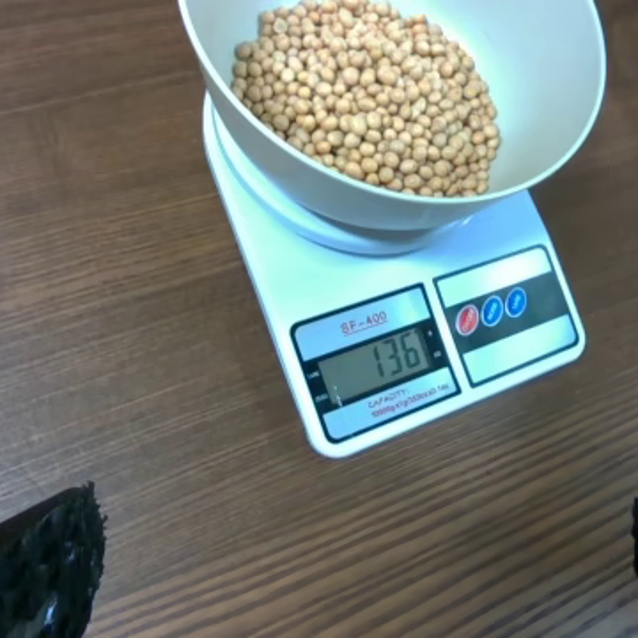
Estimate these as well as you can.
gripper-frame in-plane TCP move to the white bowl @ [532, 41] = Right by 3 in, up by 3 in.
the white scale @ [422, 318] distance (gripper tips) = 7 in.
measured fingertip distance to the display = 7 in.
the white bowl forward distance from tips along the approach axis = 9 in.
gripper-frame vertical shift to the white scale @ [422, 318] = Down by 2 in.
